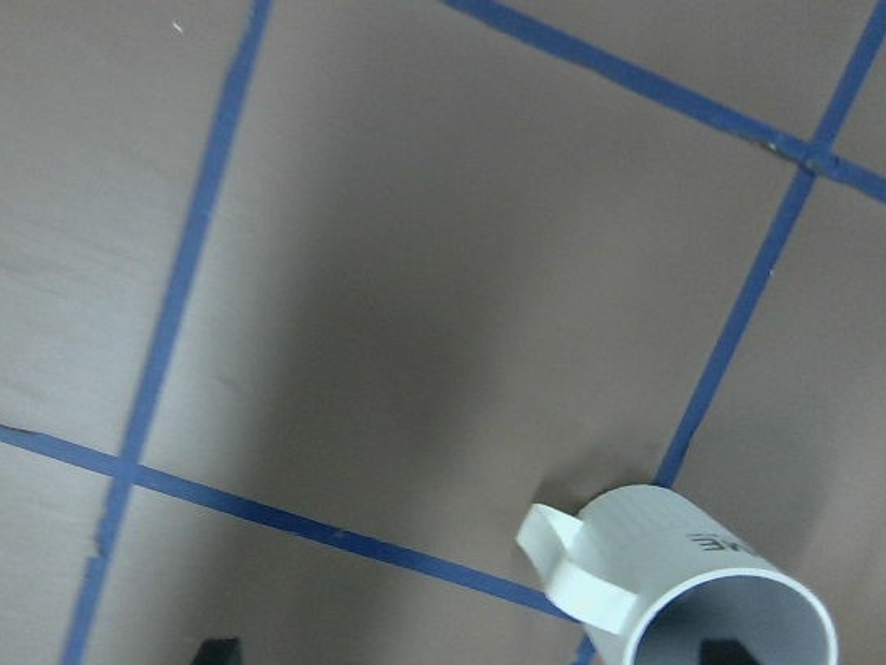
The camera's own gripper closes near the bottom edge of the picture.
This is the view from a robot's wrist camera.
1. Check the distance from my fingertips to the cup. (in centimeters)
14.9 centimetres in a straight line.
